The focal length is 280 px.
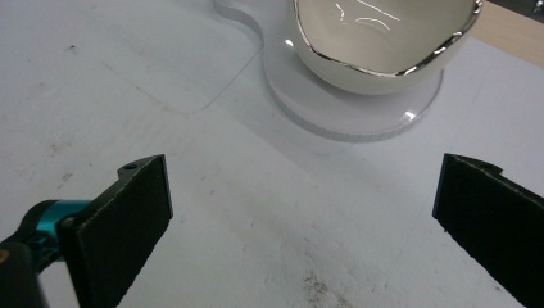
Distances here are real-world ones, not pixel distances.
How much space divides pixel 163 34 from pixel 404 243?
30.0 cm

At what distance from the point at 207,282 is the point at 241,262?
0.029 meters

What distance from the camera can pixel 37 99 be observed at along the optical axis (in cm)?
26.4

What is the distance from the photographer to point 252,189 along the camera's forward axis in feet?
0.754

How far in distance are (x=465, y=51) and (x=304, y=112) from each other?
18.3cm

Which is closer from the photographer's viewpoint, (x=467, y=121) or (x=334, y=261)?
(x=334, y=261)

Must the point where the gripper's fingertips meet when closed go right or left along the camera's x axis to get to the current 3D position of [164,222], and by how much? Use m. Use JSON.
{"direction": "left", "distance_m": 0.043}

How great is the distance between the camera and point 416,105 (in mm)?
245

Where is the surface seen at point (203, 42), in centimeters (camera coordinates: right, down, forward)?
(-7.0, -11.6, 28.7)

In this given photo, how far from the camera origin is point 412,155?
23.9cm

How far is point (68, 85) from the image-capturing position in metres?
0.269

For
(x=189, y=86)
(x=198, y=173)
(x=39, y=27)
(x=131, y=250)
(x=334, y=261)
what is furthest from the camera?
(x=39, y=27)

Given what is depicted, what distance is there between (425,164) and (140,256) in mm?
232

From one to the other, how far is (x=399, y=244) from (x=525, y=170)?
13.0 centimetres

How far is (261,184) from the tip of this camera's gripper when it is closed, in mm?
122

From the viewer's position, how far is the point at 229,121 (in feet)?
0.833

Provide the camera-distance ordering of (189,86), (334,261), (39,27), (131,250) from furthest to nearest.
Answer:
(39,27), (189,86), (334,261), (131,250)

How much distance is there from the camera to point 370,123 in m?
0.237

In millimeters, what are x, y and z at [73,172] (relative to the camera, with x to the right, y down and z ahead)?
(-168, 15, 236)

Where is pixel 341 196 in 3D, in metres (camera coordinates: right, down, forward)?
(0.058, 0.034, 0.226)

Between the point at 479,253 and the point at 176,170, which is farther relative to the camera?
the point at 176,170

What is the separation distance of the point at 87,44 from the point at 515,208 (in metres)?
0.356

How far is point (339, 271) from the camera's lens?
0.205m

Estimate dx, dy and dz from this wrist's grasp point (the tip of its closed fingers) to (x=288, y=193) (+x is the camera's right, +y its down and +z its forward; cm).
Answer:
(0.5, 2.3, 11.6)

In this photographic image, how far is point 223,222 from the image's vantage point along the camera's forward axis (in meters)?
0.220

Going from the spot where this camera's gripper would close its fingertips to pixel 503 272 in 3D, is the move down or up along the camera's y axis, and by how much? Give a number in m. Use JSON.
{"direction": "down", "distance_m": 0.022}

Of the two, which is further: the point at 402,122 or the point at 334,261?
the point at 402,122
